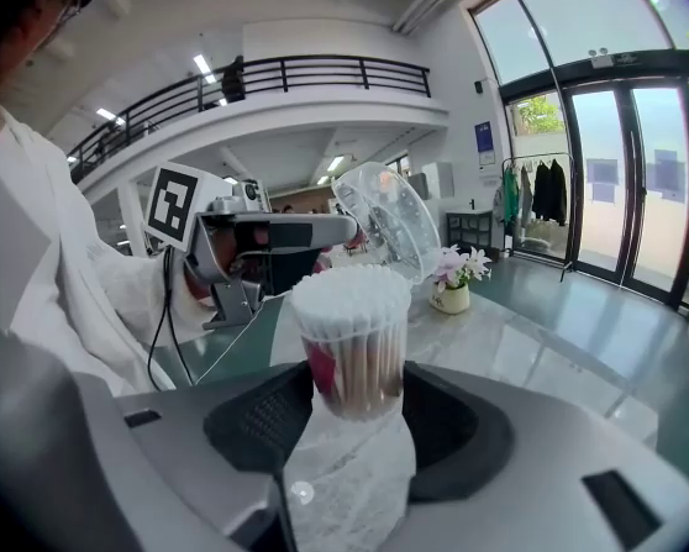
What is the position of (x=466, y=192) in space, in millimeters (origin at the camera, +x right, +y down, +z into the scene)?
(2070, -1452, 2648)

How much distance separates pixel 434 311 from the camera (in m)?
0.521

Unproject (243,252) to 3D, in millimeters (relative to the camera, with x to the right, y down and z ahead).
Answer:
(-86, -20, 150)

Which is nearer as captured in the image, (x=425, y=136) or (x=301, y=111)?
(x=301, y=111)

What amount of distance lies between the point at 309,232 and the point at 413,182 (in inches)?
157.76

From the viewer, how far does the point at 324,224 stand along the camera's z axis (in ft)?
0.499

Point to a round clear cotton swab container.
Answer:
[351,348]

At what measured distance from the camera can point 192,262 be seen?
0.428ft

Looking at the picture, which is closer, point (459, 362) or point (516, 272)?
point (459, 362)

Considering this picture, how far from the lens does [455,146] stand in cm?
249.9

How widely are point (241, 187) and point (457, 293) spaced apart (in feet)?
1.761

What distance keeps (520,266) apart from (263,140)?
451.3 centimetres

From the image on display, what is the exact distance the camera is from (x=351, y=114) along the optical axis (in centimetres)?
211.2

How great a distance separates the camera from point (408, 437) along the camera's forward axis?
9.05 inches

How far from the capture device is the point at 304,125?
2080mm

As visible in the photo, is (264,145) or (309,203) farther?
(309,203)

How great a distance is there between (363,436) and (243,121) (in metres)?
2.982

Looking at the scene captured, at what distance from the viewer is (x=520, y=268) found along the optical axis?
1943 millimetres
